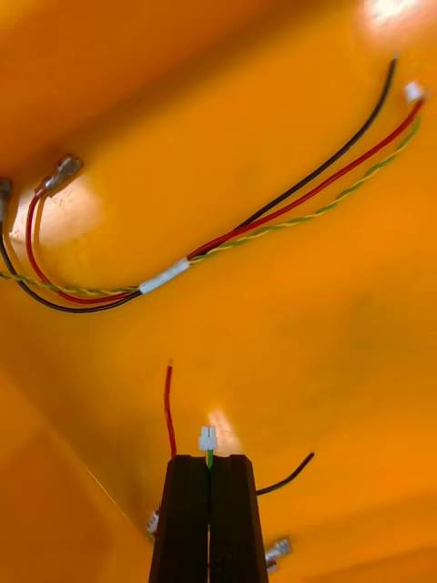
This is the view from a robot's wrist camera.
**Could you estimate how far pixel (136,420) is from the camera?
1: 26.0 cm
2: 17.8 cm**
2

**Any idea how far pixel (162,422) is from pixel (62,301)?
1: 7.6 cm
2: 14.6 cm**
1

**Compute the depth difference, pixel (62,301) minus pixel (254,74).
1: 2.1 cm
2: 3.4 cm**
2

